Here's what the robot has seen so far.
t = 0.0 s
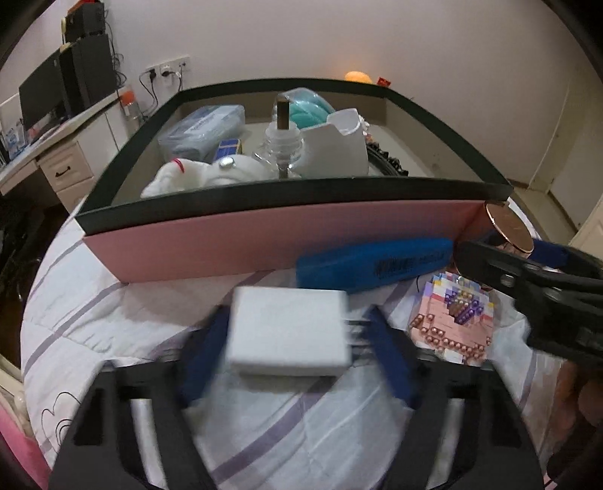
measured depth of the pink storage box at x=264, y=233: 11 cm
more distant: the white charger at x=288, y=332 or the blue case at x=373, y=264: the blue case
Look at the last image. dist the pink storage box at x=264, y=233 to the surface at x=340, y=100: 25 cm
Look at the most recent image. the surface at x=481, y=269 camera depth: 8 cm
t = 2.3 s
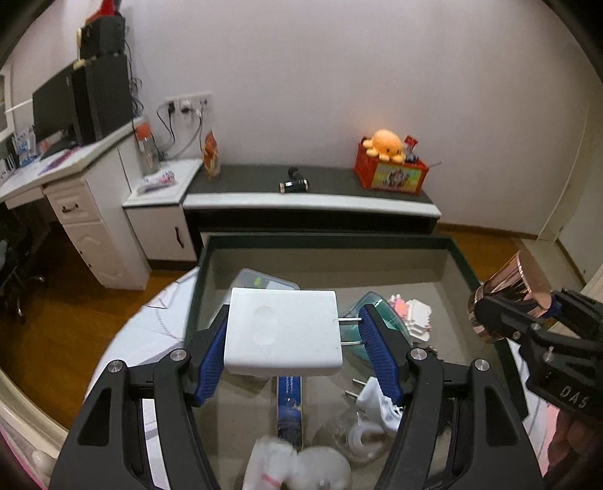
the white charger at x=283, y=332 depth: 9 cm
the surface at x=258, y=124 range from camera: 99 cm
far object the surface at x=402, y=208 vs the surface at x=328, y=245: the surface at x=402, y=208
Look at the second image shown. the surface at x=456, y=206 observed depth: 139 cm
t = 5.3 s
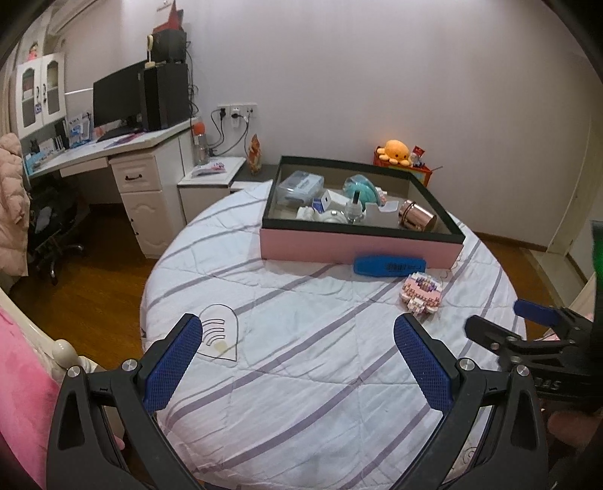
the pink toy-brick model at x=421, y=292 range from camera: 23 cm
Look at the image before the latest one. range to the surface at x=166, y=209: 84 cm
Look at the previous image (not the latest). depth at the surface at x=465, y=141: 104 cm
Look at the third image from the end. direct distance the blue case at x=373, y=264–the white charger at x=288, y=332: 6 cm
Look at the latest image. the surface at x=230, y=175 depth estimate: 116 cm
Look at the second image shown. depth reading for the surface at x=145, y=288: 101 cm
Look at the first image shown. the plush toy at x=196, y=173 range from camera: 11 cm
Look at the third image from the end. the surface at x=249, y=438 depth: 8 cm
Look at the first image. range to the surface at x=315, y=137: 13 cm
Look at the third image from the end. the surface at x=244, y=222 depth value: 10 cm
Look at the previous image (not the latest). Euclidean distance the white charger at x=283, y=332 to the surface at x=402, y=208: 100 cm
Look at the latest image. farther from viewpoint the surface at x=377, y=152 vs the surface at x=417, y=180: the surface at x=377, y=152
